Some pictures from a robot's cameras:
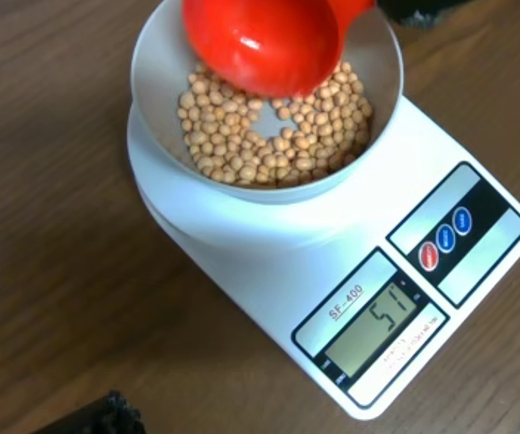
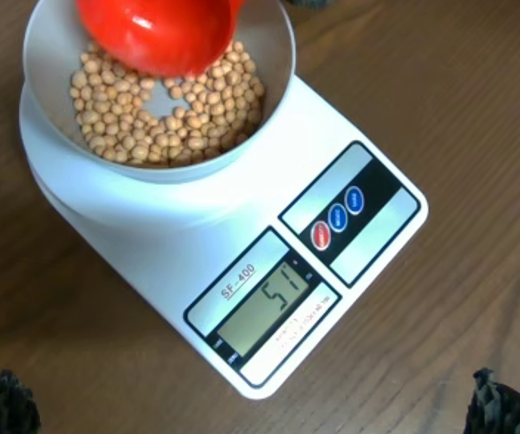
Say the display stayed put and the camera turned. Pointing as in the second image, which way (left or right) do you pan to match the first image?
Left

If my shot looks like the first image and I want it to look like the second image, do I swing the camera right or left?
Right

